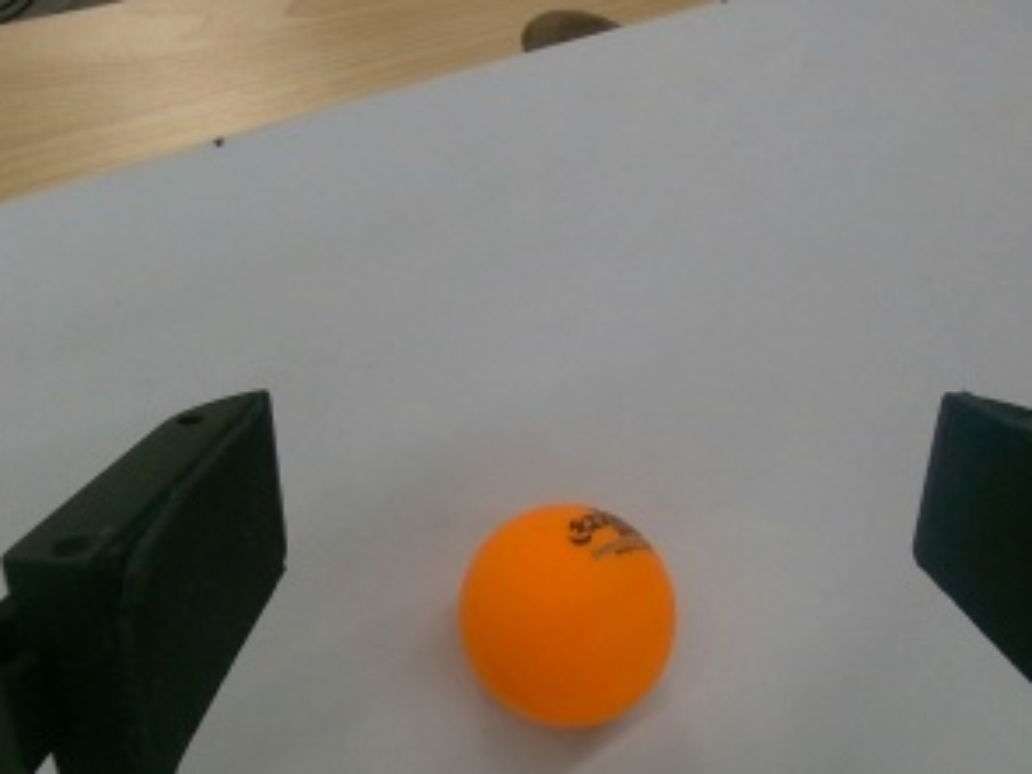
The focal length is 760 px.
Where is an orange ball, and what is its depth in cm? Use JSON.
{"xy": [568, 618], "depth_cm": 12.7}
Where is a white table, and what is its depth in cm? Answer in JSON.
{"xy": [757, 264], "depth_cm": 22.4}
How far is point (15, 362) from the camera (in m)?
0.172
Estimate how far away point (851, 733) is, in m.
0.161
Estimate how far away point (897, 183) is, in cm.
25.3
